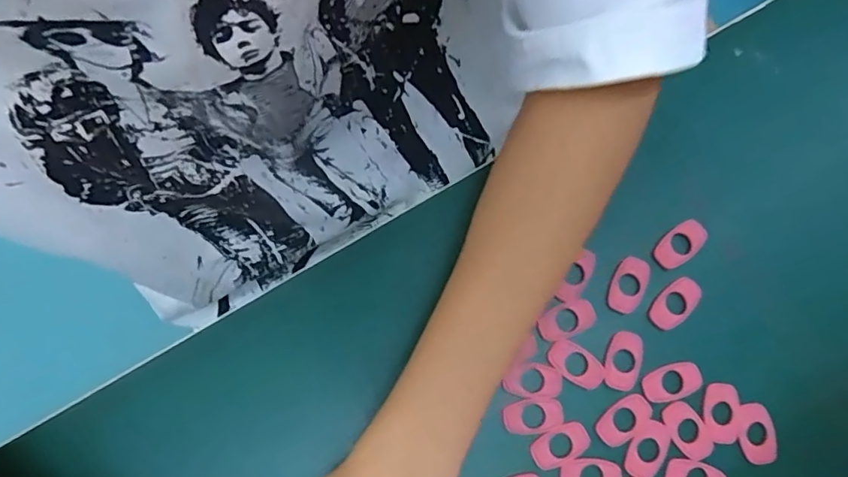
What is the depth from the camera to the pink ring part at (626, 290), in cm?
29.8
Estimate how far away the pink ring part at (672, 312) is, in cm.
29.6
